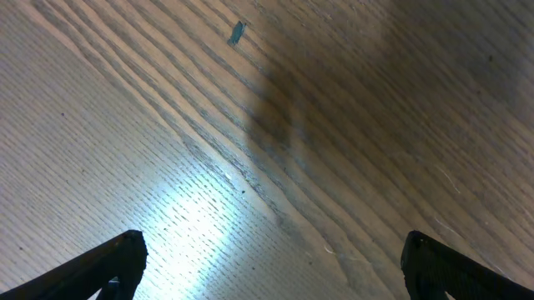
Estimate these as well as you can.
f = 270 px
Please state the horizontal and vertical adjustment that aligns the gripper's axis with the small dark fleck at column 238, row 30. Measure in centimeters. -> 1.8 cm left, 6.6 cm up
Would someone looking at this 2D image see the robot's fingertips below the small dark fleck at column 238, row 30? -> yes
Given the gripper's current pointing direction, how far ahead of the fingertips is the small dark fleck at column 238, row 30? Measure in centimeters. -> about 10.8 cm
